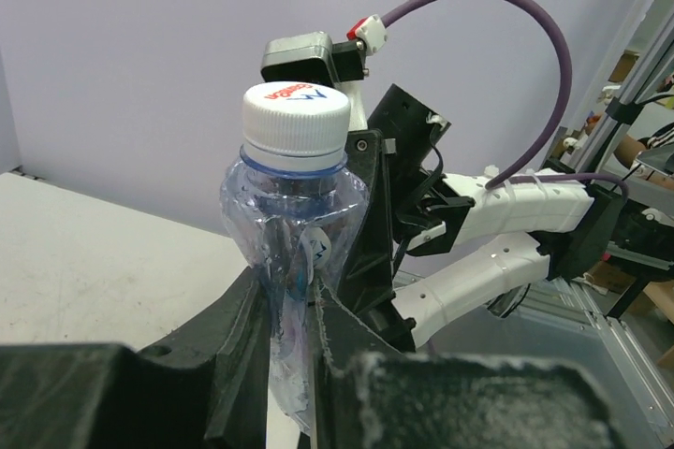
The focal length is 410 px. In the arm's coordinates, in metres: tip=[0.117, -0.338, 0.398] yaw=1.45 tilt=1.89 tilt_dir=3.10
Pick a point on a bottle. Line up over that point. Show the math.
Bottle: at (294, 196)
Going straight down, the gripper lands at: (288, 275)
Error right in the image ≈ -0.006 m
Error up in the image ≈ -0.016 m (measured in the arm's xy plane; from this camera angle, the point appears above the landing spot)
Image right, in the arm's axes = (cos(yaw), sin(yaw)) = (cos(1.45), sin(1.45)) = (0.121, 0.993)
Image up, in the arm's axes = (-sin(yaw), cos(yaw)) = (-0.993, 0.121)
Move = error right × image right + error up × image up = -0.006 × (0.121, 0.993) + (-0.016) × (-0.993, 0.121) = (0.015, -0.008) m
Target = tip + move = (0.117, -0.338) + (0.015, -0.008) = (0.132, -0.346) m
Length of the move = √(0.015² + (-0.008)²) = 0.017 m
Lined up to begin with (within 0.02 m)? 0.017 < 0.02, so yes
